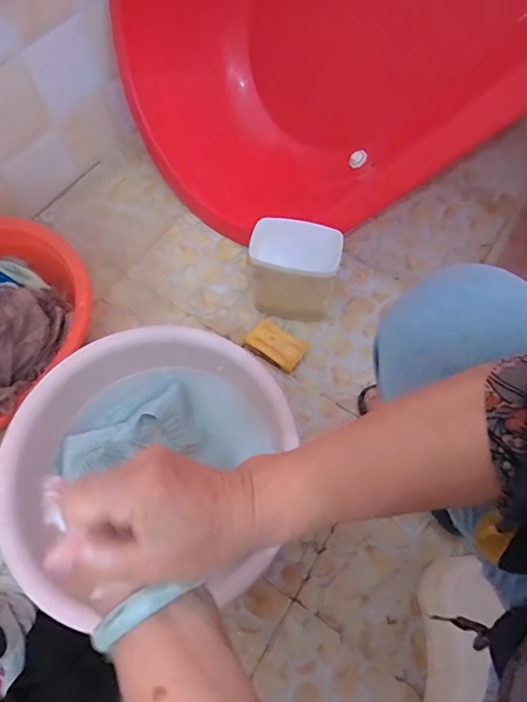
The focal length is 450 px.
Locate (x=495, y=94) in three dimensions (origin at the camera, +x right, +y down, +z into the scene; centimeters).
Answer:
(38.3, -42.4, 74.1)

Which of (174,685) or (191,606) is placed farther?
(191,606)

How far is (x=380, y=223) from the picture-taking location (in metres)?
0.945

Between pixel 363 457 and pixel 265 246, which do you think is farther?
pixel 265 246

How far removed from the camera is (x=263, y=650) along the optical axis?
63.5 cm

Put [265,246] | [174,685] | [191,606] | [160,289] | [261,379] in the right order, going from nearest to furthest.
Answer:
[174,685] < [191,606] < [261,379] < [265,246] < [160,289]

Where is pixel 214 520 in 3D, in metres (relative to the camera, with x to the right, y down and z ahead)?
(-0.028, 0.098, 0.259)

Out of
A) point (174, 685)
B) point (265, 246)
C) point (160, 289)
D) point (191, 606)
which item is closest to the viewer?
point (174, 685)

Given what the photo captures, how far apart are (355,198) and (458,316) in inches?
29.21

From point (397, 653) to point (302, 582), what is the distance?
0.155 m

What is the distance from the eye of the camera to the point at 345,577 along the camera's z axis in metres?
0.656

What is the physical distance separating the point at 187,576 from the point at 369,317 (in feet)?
2.275

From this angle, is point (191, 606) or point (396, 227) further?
point (396, 227)

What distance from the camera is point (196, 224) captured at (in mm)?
936

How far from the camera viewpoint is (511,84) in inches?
27.57

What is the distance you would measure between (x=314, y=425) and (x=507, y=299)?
48.7 centimetres

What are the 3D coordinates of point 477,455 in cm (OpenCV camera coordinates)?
(12.0, 5.8, 25.1)

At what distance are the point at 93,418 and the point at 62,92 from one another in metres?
0.667

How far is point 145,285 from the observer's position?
2.867 ft

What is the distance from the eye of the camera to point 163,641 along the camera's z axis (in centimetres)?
25.5

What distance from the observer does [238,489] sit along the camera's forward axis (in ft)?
0.914

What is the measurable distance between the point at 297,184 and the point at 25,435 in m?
0.774

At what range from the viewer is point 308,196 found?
104.5 centimetres
